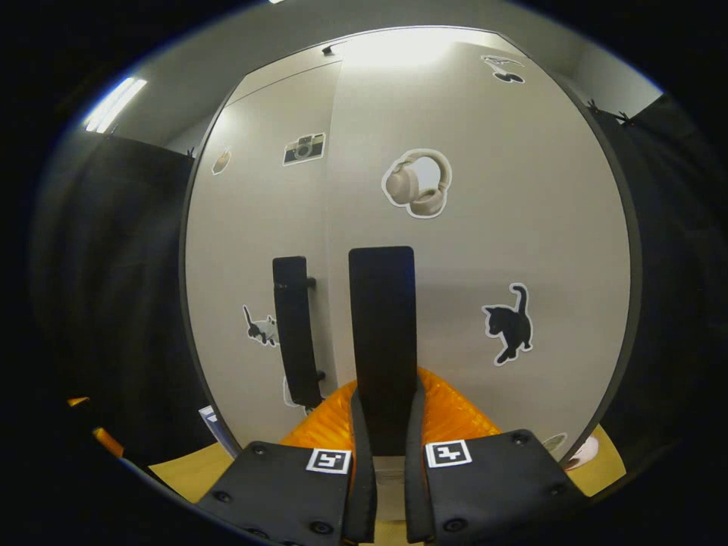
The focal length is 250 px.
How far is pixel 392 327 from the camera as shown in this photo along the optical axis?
0.383ft

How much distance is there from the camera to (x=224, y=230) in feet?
0.849

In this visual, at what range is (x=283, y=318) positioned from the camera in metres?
0.187

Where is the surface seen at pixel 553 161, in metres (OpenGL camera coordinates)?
(0.160, 0.113, -0.141)

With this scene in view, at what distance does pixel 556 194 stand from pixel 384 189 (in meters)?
0.148

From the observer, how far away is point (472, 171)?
16.7 cm

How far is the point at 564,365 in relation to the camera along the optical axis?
0.139 m

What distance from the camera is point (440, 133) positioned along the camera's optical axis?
0.574 ft

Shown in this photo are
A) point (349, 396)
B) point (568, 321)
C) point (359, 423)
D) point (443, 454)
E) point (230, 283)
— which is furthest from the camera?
point (230, 283)

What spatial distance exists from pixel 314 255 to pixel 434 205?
4.54 inches

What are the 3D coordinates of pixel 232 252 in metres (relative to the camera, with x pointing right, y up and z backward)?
(-0.153, 0.027, -0.253)

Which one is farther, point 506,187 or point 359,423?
point 506,187

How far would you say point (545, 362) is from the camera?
0.146 metres

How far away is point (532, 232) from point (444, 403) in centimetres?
15.2

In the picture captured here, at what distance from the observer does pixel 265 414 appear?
256mm

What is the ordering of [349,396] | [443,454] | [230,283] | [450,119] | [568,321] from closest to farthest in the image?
[443,454] < [349,396] < [568,321] < [450,119] < [230,283]

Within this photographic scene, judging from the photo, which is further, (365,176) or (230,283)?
(230,283)

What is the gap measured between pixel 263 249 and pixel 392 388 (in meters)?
0.197

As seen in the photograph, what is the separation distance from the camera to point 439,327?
6.95 inches

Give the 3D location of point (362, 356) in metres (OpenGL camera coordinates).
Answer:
(-0.001, -0.049, -0.119)

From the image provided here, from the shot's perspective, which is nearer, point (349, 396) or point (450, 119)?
point (349, 396)

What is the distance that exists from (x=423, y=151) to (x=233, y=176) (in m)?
0.233

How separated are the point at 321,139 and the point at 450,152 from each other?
133 mm
